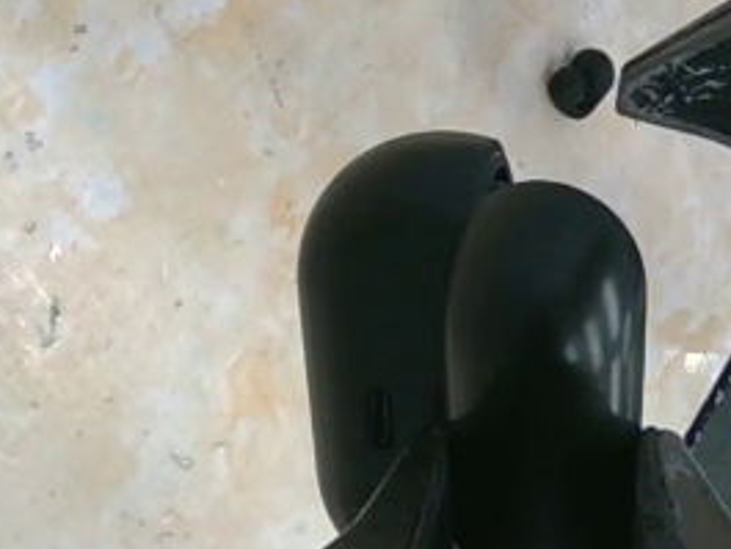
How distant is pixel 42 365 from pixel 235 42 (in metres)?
0.096

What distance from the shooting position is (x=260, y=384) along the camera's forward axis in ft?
1.081

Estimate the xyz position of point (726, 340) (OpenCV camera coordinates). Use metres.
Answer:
(0.160, 0.029, 0.511)

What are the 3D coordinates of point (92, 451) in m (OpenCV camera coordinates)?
(-0.063, 0.042, 0.294)

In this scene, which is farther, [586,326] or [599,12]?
[599,12]

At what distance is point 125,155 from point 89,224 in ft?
0.062

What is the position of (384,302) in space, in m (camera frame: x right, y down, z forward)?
(0.003, 0.003, 0.150)

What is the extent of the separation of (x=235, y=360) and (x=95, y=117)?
7.3cm

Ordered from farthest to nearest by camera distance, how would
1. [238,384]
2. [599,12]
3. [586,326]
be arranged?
1. [599,12]
2. [238,384]
3. [586,326]

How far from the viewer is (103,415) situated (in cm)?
29.6

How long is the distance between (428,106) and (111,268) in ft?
0.394

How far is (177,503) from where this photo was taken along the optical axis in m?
0.312

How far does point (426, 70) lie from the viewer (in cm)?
36.9

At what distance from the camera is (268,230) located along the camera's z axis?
0.329 meters

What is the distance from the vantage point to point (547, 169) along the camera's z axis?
414 mm

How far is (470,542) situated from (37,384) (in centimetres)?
16.8

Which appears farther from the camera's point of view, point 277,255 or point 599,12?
point 599,12

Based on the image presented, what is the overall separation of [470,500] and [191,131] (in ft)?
0.628

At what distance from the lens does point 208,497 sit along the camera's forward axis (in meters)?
0.318

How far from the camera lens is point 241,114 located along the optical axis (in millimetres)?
321

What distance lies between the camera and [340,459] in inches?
6.47

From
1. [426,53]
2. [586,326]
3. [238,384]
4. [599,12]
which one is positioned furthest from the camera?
[599,12]
